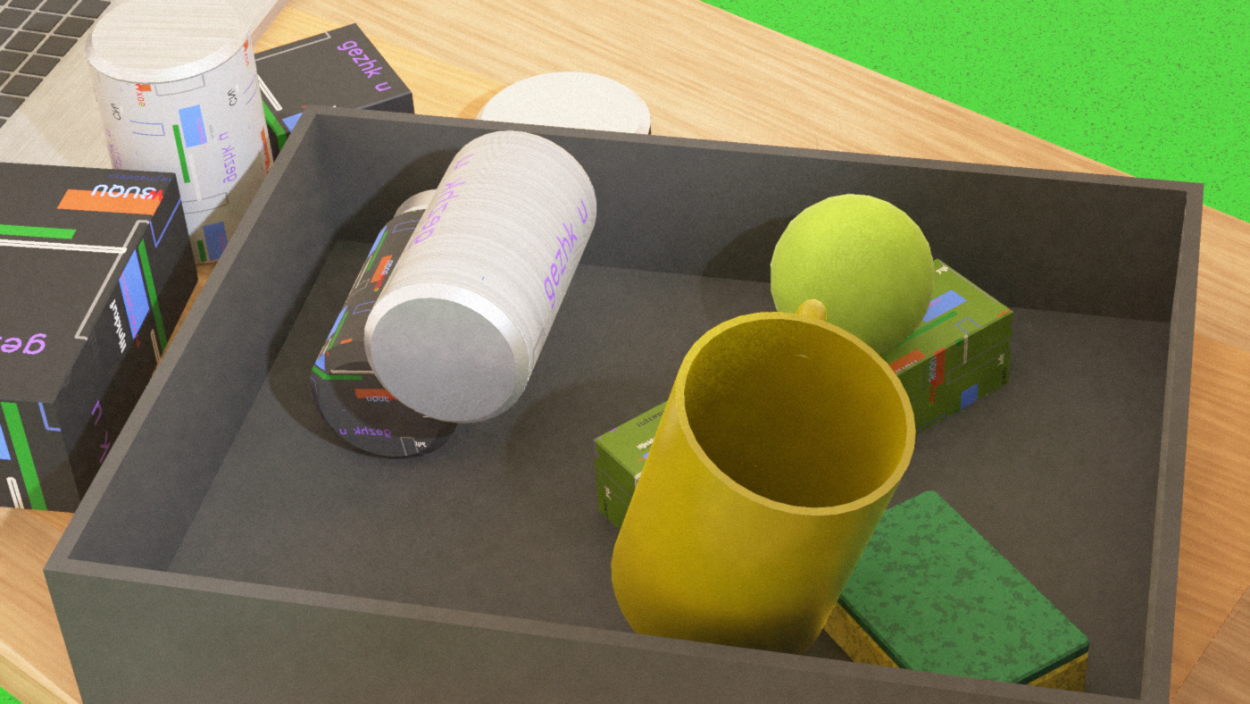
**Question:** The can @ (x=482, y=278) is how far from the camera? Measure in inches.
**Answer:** 35.3 inches

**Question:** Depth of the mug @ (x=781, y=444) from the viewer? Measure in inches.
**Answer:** 34.4 inches

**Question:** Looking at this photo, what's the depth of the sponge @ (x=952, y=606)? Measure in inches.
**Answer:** 34.5 inches

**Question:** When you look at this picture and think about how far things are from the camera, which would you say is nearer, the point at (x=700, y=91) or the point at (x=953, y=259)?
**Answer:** the point at (x=953, y=259)

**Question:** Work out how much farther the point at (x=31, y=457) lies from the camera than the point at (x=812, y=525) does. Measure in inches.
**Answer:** 7.6 inches

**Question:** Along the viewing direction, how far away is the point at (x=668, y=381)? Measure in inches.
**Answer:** 40.4 inches

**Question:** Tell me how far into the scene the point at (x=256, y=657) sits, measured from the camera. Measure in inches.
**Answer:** 33.9 inches

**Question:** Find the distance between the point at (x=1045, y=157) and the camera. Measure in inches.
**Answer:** 45.1 inches

